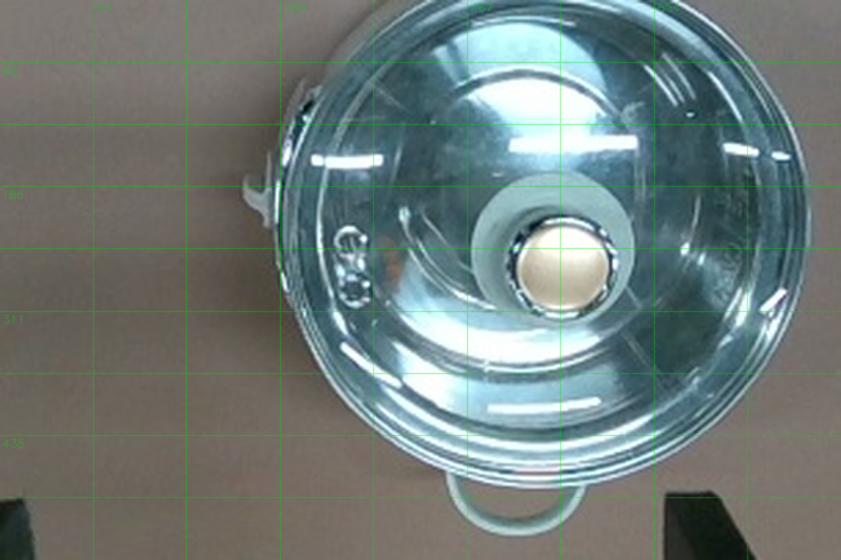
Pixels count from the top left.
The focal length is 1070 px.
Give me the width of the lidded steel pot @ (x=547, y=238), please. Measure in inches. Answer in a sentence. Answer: The lidded steel pot @ (x=547, y=238) is roughly 9.5 inches across.
